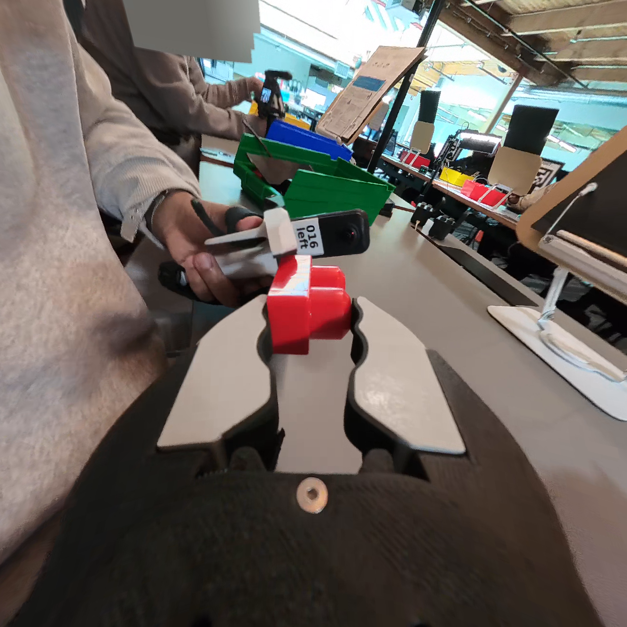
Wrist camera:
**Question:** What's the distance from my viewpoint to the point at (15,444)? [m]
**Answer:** approximately 0.140 meters

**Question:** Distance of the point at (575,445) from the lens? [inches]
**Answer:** approximately 10.8 inches

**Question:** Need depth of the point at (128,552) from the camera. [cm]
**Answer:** approximately 4.3 centimeters

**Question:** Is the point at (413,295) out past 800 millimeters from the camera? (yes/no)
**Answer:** no

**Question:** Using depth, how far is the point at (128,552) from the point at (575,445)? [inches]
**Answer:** approximately 15.5 inches

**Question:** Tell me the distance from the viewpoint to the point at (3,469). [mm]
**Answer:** approximately 132 millimeters

